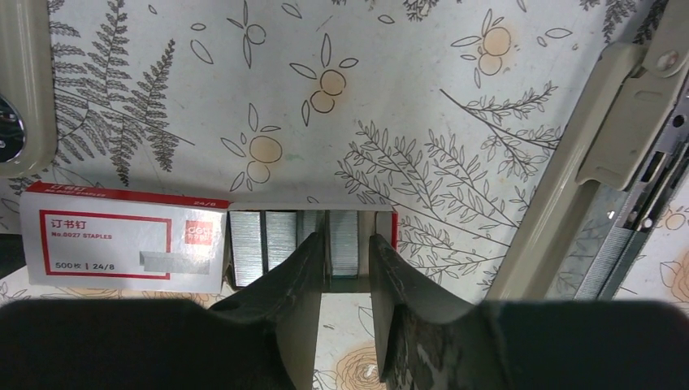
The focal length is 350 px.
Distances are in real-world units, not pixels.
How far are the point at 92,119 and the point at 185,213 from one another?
5.1cm

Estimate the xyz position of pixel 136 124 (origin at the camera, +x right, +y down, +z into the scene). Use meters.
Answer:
(-0.081, -0.029, 0.134)

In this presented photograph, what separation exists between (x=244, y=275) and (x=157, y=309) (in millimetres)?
117

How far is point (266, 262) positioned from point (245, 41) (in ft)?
0.28

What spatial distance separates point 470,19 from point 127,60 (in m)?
0.12

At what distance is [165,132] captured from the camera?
0.14 m

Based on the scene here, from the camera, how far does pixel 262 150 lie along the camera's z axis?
13.8 centimetres

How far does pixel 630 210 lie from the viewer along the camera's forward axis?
11.8 centimetres

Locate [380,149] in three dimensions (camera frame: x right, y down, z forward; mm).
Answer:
(13, -20, 139)

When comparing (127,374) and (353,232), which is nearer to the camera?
(127,374)

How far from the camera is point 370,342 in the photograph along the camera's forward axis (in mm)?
175

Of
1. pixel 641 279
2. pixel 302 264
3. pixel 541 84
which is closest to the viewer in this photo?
pixel 302 264

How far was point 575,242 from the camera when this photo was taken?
0.450ft

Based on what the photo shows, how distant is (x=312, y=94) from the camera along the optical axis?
0.13 meters

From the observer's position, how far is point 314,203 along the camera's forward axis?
0.15 meters

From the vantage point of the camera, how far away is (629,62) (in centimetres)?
12.0

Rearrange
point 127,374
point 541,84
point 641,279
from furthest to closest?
point 641,279 > point 541,84 > point 127,374

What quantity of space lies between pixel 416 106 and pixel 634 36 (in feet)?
0.27

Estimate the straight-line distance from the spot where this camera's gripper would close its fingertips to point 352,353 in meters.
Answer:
0.07

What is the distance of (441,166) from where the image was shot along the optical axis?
0.466 ft

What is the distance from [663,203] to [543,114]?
4.9cm

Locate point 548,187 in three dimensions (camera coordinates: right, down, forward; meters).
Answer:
(0.081, -0.005, 0.141)

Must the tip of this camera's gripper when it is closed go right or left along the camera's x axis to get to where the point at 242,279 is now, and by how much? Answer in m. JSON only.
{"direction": "left", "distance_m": 0.043}

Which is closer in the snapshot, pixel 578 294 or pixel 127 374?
pixel 127 374

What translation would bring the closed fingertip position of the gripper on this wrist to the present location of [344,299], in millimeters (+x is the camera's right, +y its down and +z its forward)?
(-1, 29, 16)

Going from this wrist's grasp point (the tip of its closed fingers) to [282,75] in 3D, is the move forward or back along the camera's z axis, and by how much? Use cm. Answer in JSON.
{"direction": "back", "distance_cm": 2.1}
